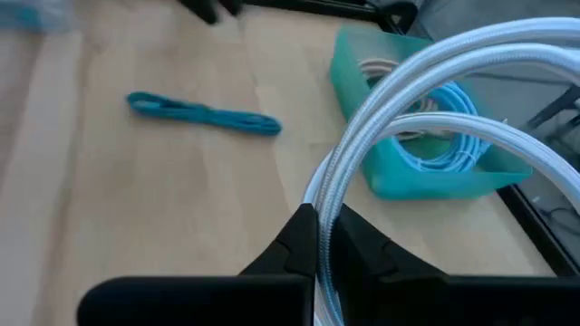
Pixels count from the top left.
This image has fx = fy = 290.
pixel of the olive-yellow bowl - Not in the image.
